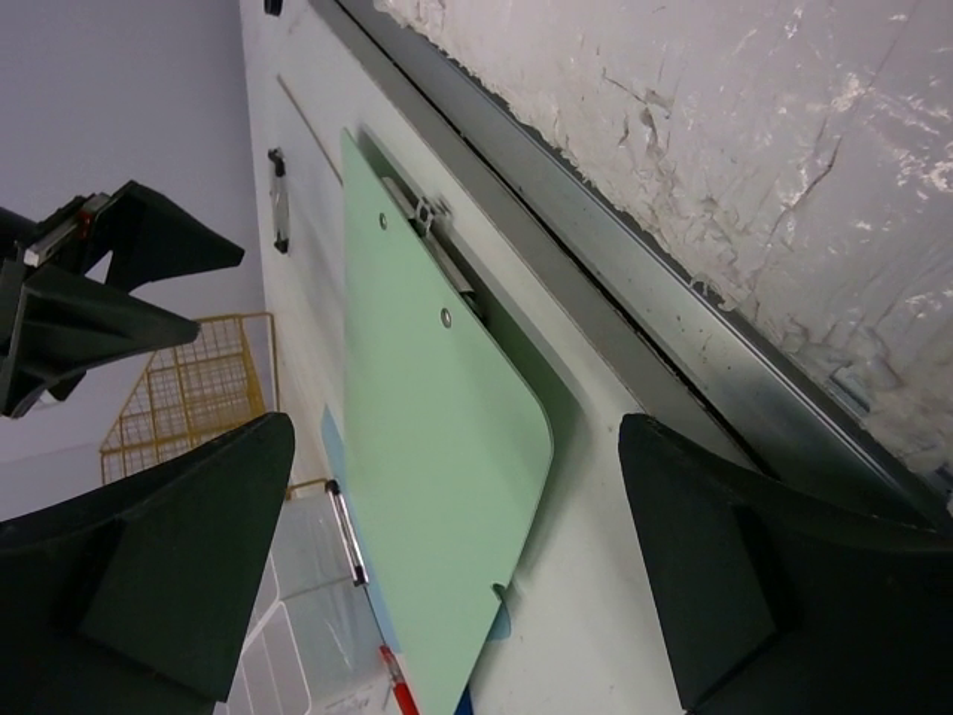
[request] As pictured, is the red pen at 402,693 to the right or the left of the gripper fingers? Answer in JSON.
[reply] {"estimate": "left"}
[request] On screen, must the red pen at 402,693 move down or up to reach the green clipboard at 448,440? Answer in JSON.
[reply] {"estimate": "up"}
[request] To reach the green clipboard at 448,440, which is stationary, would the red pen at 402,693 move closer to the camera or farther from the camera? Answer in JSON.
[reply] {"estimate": "closer"}
